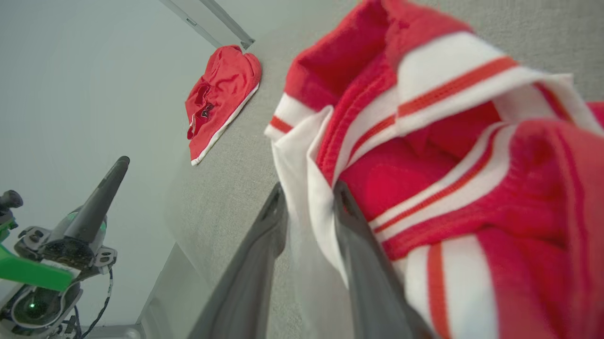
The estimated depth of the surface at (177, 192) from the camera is 18.1 inches.
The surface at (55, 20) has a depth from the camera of 25.0 inches.
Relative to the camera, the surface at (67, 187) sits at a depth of 28.3 inches.
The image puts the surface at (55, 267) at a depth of 7.3 inches.
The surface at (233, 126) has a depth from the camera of 15.2 inches.
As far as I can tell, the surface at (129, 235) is 33.2 inches from the camera.
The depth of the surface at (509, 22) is 6.2 inches.
